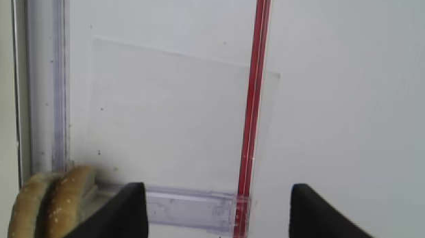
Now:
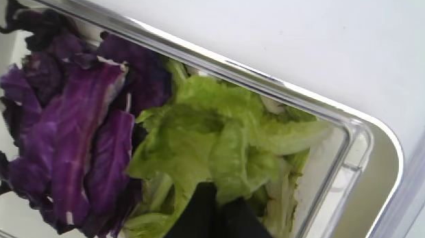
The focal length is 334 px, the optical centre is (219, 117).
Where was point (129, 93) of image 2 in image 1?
out of view
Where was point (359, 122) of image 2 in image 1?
out of view
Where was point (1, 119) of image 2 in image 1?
out of view
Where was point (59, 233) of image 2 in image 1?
out of view
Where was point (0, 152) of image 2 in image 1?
out of view
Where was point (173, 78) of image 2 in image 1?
out of view
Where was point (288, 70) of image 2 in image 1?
out of view
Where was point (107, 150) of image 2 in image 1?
out of view
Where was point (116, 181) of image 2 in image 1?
out of view
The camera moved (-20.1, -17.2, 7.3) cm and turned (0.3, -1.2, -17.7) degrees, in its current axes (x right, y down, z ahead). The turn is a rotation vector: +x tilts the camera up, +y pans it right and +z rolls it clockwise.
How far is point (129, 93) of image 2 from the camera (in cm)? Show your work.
In image 1: out of view, so can't triangulate
Depth by eye ≈ 18.7 cm
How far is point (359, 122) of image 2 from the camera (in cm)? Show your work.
In image 1: out of view, so can't triangulate
Depth by eye ≈ 18.1 cm
